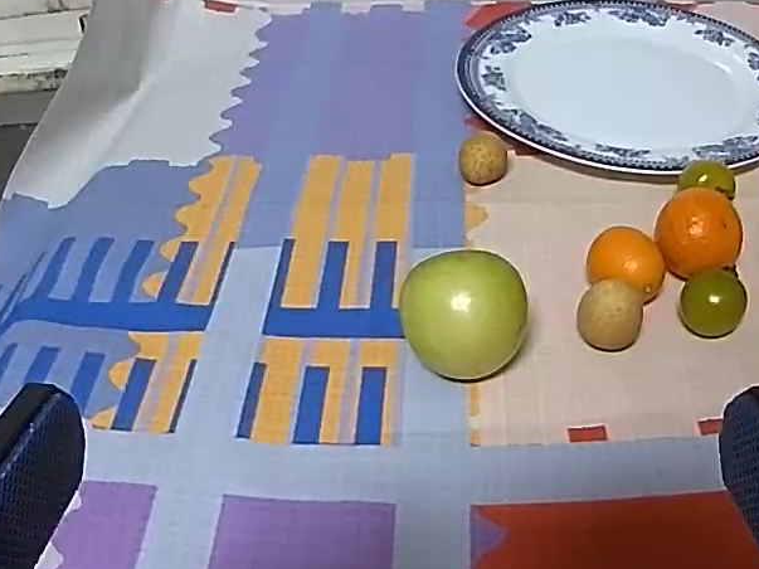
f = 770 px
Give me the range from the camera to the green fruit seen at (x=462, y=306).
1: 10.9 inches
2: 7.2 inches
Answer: 1
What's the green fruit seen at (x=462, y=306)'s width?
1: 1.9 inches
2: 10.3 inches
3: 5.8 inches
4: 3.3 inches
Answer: 1
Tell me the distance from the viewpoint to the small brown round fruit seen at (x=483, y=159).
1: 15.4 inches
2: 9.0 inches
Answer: 1
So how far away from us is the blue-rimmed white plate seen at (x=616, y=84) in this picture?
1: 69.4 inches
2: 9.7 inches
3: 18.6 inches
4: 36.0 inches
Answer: 3
